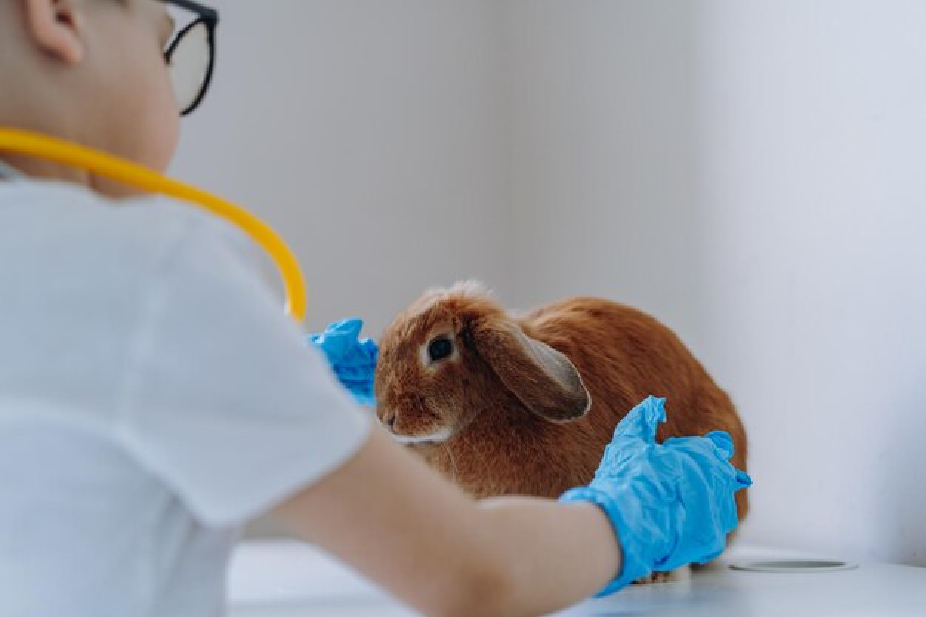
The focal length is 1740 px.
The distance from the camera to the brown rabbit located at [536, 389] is 1.33 metres.
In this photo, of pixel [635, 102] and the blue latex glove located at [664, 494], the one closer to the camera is the blue latex glove located at [664, 494].
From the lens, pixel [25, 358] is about 0.87 metres away.
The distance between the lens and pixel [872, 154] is 1.50 metres.
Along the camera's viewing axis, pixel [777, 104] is 1.62 metres out.
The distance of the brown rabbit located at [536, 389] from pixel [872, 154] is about 0.39 metres.
